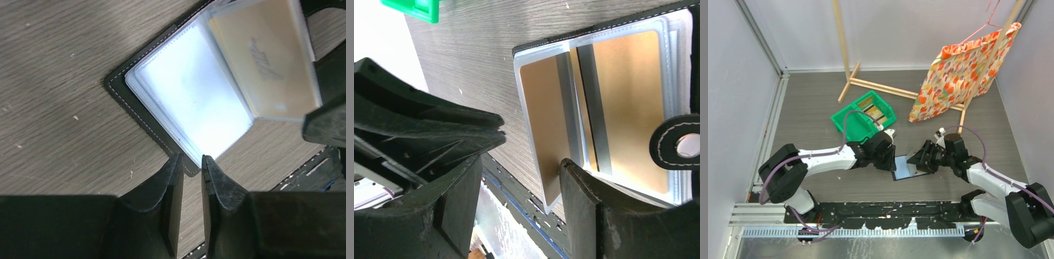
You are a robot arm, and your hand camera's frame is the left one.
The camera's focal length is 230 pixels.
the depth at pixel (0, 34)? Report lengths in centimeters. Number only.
12.2
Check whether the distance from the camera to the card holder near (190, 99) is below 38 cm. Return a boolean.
true
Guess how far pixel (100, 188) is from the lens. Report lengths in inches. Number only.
6.7
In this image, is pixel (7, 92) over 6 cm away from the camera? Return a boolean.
true
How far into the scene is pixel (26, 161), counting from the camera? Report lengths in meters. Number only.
0.147
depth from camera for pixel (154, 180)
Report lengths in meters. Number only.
0.100
